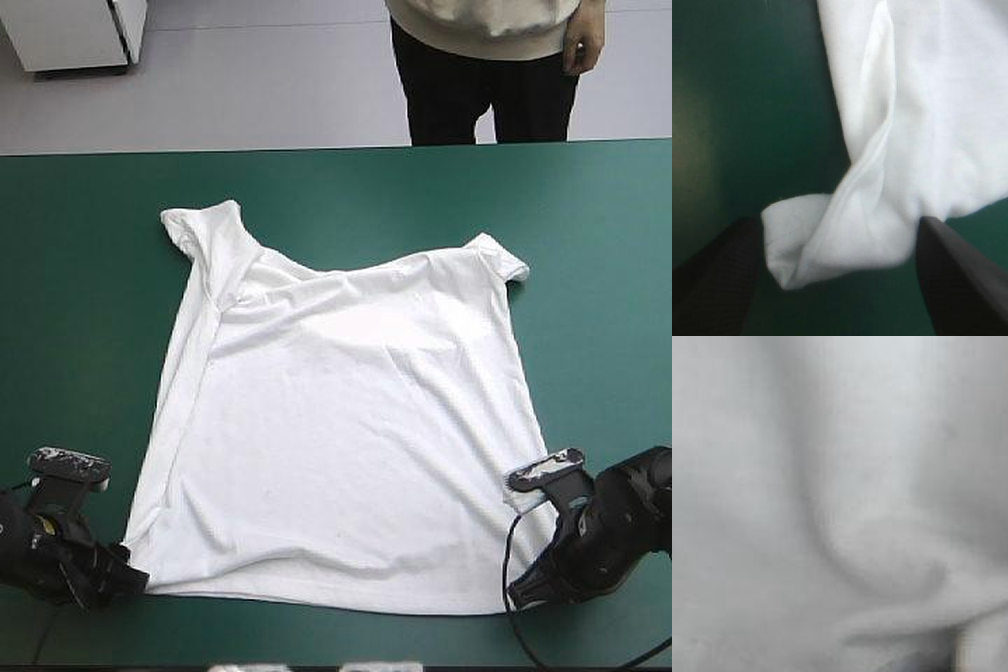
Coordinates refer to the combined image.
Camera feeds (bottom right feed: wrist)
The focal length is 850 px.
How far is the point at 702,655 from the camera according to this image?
12.1cm

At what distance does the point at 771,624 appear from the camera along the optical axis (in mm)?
116

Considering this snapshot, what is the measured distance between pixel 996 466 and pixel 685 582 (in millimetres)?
46

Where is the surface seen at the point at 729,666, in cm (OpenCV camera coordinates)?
(-1.5, 2.2, 12.0)

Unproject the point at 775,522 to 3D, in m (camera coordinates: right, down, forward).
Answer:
(-0.008, 0.002, 0.111)

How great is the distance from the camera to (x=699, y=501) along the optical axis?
0.369ft

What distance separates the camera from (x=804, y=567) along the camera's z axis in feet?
0.37

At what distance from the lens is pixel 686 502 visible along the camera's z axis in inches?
4.46

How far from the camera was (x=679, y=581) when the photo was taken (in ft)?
0.39

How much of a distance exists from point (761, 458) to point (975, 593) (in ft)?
0.10

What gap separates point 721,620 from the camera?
0.12 meters

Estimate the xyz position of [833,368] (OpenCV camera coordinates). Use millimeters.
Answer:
(-1, -16, 100)

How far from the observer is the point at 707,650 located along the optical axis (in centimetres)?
12.1

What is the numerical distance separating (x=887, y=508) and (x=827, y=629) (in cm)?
2.0

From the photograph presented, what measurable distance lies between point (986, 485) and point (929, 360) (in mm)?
16

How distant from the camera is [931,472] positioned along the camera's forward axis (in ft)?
0.34

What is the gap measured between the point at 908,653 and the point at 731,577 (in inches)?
1.00
